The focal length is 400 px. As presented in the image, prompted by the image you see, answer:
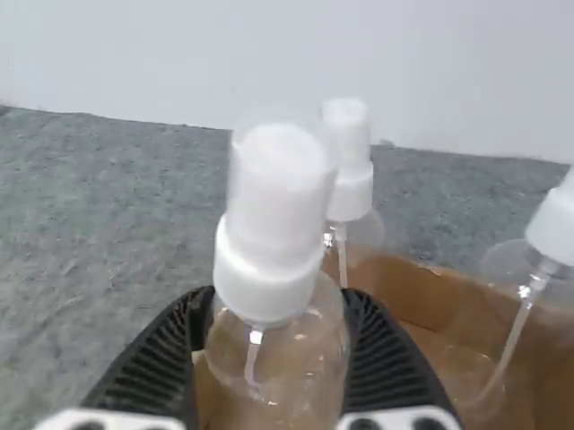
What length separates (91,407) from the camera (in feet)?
0.249

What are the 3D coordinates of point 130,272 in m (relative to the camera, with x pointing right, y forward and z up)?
(-0.120, 0.296, -0.042)

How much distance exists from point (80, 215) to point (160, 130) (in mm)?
135

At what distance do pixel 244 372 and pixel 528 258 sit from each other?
11.7 cm

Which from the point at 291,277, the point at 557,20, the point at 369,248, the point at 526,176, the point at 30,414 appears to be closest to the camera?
the point at 291,277

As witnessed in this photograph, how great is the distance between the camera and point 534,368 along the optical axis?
0.710ft

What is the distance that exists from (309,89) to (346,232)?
9.65 inches

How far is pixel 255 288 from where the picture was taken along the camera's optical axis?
0.299 feet

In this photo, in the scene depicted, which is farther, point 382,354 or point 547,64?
point 547,64

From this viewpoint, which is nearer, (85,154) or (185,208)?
(185,208)

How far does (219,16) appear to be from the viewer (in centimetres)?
35.6

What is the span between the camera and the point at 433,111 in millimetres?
375

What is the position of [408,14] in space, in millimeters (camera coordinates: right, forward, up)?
(90, 323, 160)

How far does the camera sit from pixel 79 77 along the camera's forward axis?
42.8 centimetres

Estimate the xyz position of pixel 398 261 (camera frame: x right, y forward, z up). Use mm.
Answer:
(61, 238, -27)

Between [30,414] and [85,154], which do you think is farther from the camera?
[85,154]

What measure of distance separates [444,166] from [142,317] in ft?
0.960

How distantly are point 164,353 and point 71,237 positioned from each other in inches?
10.69

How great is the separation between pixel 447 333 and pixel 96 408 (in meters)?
0.223

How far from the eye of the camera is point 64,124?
44.0 centimetres

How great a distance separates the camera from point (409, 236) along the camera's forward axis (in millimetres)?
322

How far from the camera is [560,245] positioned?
14.7cm

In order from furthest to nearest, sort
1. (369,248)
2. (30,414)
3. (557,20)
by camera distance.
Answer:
(557,20) → (30,414) → (369,248)
